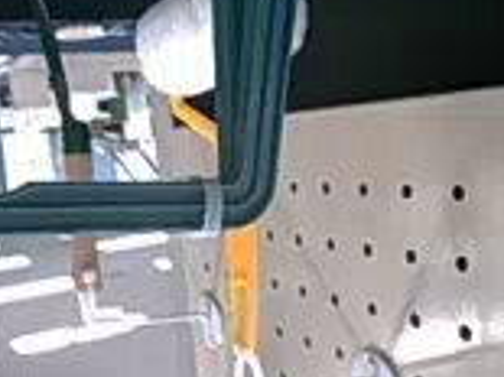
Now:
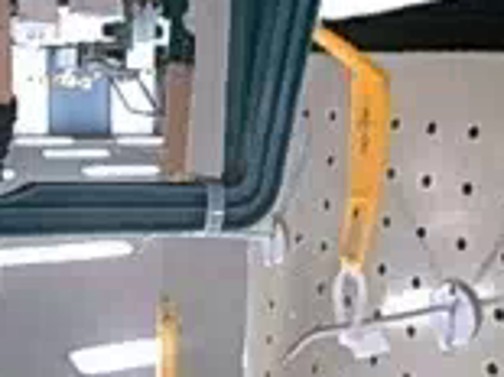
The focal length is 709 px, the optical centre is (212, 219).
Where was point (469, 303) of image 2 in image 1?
[389, 372]
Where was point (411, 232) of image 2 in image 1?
[326, 300]
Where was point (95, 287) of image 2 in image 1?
[114, 364]
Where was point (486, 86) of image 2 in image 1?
[365, 139]
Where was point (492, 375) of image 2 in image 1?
out of view
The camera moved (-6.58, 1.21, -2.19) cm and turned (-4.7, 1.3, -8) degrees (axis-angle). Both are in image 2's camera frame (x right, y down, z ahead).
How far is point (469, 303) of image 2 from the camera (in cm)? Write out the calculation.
Same point in image 1: (389, 372)
Lens distortion: small
With the camera's turn undone = (389, 372) rotated by (4.7, -1.3, 8) degrees = (351, 333)
Shift in x = 351 - 469 = -118 px
Pixels from centre = 351 - 212 = 139 px
Depth = (focal length * move right - pixels from centre * move ahead) / shift = (709 * (-6.58) - 139 * (-2.19)) / (-118) = (-4665.22 - (-304.41)) / (-118) = -4360.81 / (-118) = 37.0 cm
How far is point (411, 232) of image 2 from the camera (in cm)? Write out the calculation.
Same point in image 1: (326, 300)
Lens distortion: small
With the camera's turn undone = (326, 300) rotated by (4.7, -1.3, 8) degrees = (301, 255)
Shift in x = 301 - 411 = -110 px
Pixels from centre = 301 - 212 = 89 px
Depth = (focal length * move right - pixels from centre * move ahead) / shift = (709 * (-6.58) - 89 * (-2.19)) / (-110) = (-4665.22 - (-194.91)) / (-110) = -4470.31 / (-110) = 40.6 cm
